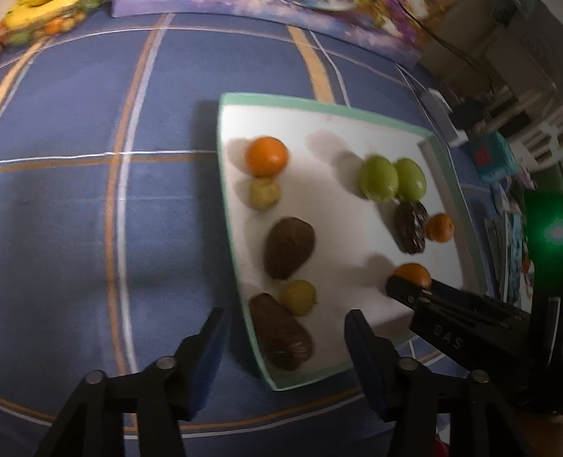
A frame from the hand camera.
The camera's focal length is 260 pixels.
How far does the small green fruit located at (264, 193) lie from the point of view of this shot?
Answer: Roughly 18.0cm.
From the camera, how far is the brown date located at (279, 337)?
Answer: Roughly 14.2cm.
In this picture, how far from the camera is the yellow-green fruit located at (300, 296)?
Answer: Roughly 16.1cm.
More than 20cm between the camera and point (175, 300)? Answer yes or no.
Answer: No.
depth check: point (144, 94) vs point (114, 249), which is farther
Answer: Point (144, 94).
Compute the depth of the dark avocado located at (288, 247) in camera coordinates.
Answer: Roughly 16.3cm.
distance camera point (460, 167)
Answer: Roughly 34.7cm.
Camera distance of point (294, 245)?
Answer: Roughly 16.4cm.
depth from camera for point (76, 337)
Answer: Roughly 11.9cm.
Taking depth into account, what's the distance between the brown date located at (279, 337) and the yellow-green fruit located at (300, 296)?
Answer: Roughly 3.1cm.
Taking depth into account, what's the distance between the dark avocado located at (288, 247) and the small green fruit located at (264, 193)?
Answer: Roughly 4.4cm.
